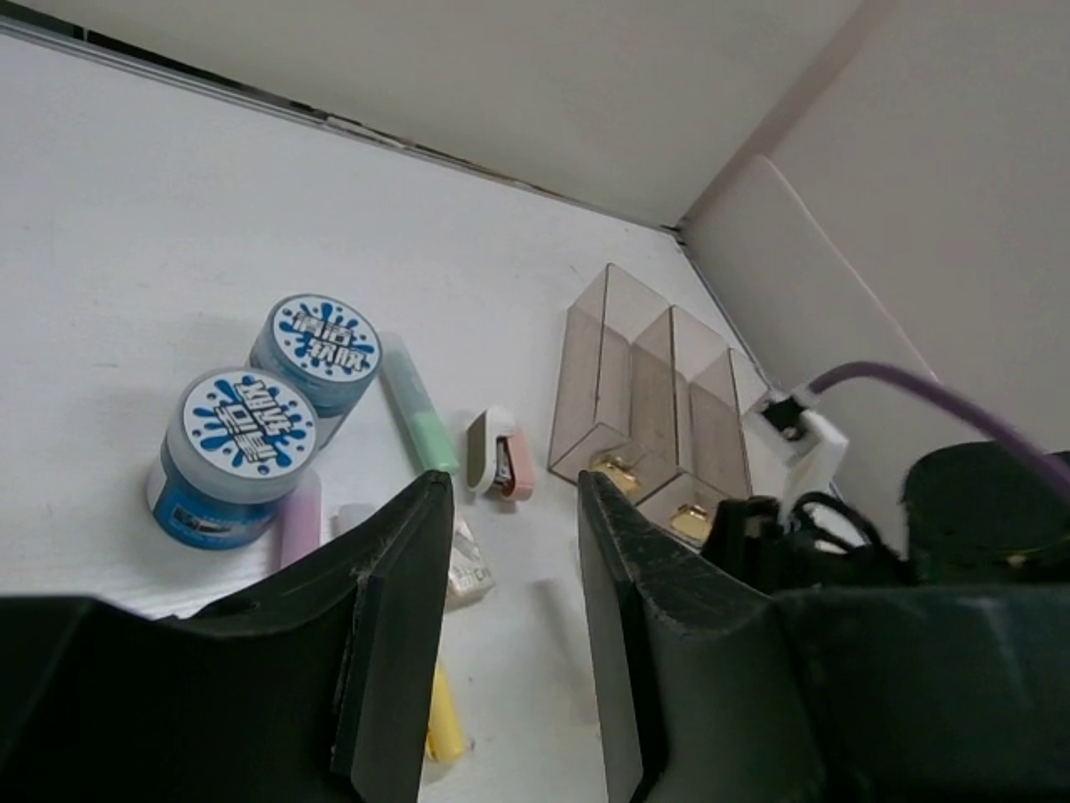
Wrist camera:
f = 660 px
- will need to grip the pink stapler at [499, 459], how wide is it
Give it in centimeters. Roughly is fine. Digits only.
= 4
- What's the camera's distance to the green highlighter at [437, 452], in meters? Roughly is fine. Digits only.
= 0.42
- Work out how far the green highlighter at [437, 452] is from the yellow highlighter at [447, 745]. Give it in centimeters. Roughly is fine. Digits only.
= 17
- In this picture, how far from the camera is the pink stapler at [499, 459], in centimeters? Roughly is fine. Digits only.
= 44
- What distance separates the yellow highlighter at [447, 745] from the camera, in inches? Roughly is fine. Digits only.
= 13
